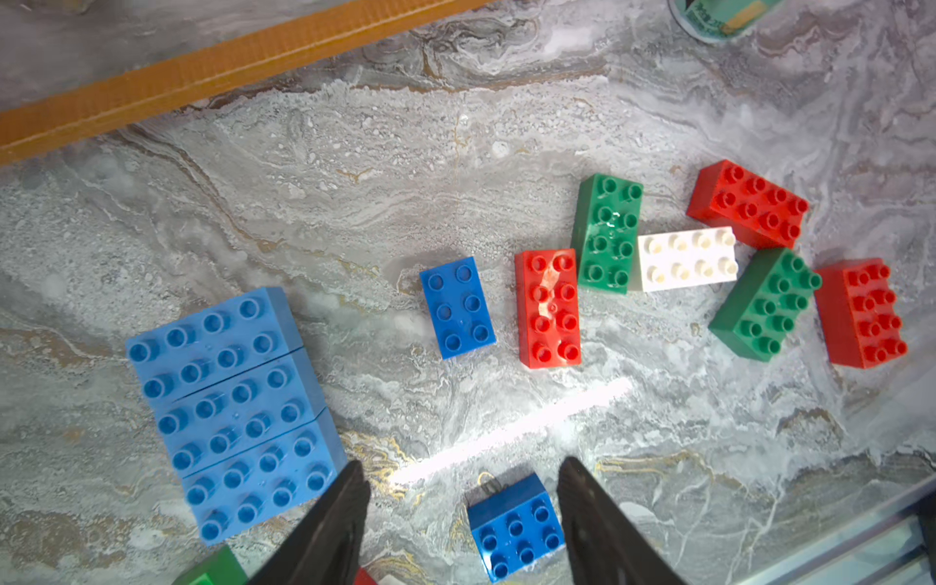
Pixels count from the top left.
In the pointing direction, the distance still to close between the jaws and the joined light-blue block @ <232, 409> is 4.8cm.
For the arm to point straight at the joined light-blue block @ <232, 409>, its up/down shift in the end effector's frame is 2.7cm down.
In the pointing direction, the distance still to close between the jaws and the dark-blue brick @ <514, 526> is 4.6cm.
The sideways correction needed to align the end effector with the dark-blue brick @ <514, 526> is 2.8cm right.
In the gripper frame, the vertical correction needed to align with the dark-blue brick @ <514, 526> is 10.8cm down.
